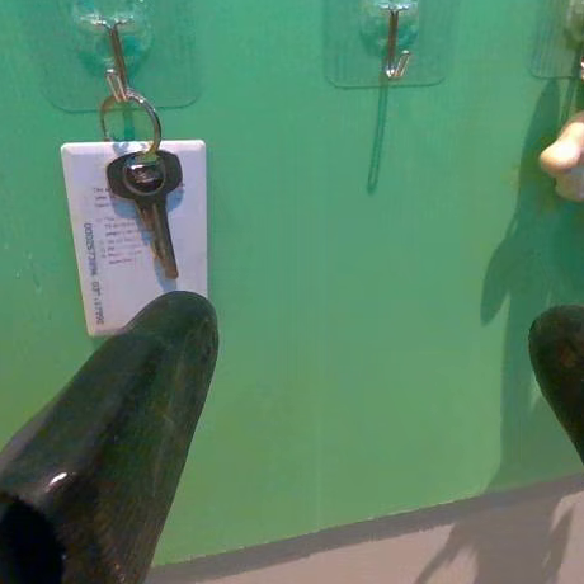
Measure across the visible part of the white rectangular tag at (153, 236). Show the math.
True size ≈ 5.1 cm
Endpoints: (74, 239), (206, 234)
Size in pixels = √((206 - 74)² + (239 - 234)²) = 132 px
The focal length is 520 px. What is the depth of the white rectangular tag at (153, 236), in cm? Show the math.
Depth = focal length × true size / size in pixels = 520 × 5.1 / 132 = 20.1 cm
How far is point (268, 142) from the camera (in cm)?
21.3
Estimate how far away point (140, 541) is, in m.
0.068
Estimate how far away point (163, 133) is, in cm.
20.0
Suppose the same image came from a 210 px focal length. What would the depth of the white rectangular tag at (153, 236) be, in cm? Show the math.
Depth = focal length × true size / size in pixels = 210 × 5.1 / 132 = 8.1 cm
